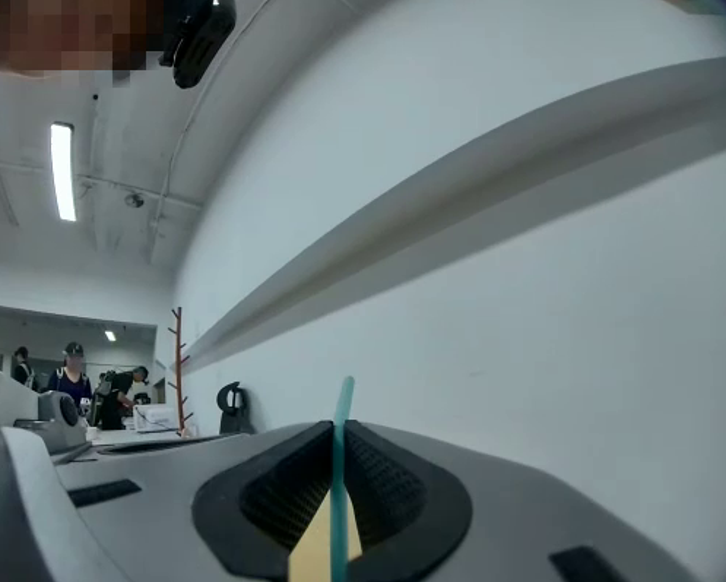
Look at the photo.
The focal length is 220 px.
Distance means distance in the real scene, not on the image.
Based on this photo, what's the distance between pixel (x=241, y=151) and pixel (x=412, y=179)?
166.2cm
distance camera pixel (x=241, y=151)
144.0cm
Range to pixel (x=288, y=146)?
88.3cm
Depth comparison between pixel (x=221, y=373) and pixel (x=427, y=411): which is farther?
pixel (x=221, y=373)
Distance, pixel (x=427, y=411) to pixel (x=288, y=146)?
114.2cm
Range to pixel (x=450, y=123)?
41.7cm
From the camera, how far is pixel (x=412, y=179)?
46.7cm
